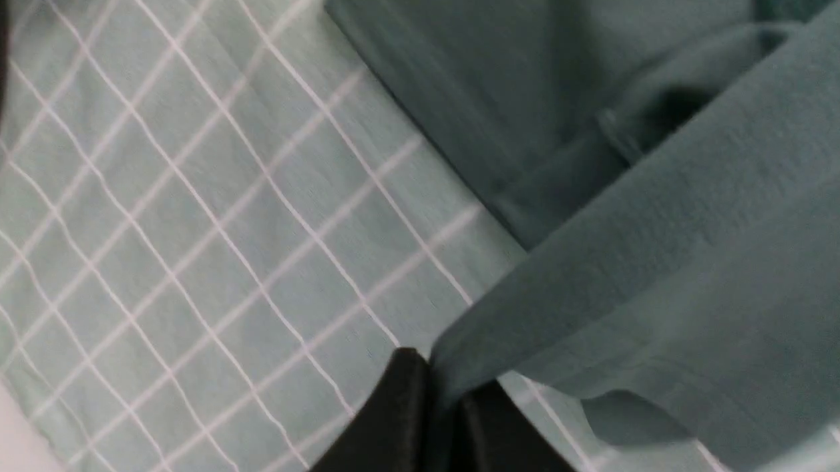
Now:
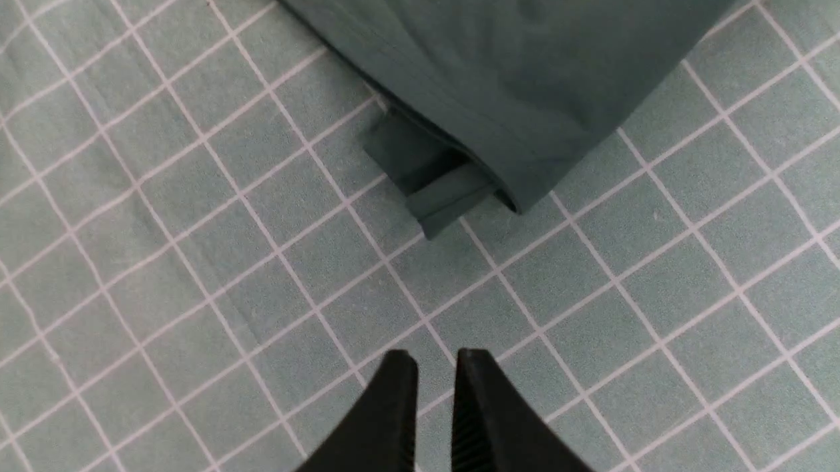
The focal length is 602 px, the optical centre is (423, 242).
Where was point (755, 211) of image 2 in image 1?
out of view
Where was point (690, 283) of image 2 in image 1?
out of view
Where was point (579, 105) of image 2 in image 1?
out of view
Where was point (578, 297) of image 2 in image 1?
out of view
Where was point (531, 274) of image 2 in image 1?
out of view
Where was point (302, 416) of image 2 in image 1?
out of view
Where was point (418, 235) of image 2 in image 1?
out of view
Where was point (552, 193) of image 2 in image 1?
out of view
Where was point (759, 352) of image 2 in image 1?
out of view
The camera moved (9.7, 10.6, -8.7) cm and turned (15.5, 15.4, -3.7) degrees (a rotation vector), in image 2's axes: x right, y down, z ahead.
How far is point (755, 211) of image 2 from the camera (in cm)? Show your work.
In image 1: out of view, so can't triangulate
Depth ~ 31.4 cm
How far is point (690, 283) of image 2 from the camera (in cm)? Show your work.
In image 1: out of view, so can't triangulate
Depth ~ 31.6 cm
